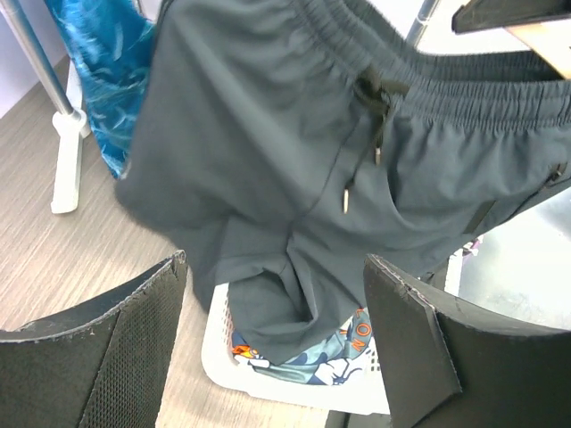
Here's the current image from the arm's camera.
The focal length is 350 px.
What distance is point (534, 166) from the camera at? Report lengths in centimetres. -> 29.2 centimetres
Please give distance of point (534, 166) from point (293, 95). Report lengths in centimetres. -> 21.7 centimetres
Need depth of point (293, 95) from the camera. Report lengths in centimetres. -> 32.7 centimetres
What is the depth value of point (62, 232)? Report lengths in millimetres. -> 549 millimetres
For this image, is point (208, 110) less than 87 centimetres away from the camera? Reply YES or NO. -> YES
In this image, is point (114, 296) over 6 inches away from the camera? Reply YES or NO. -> NO
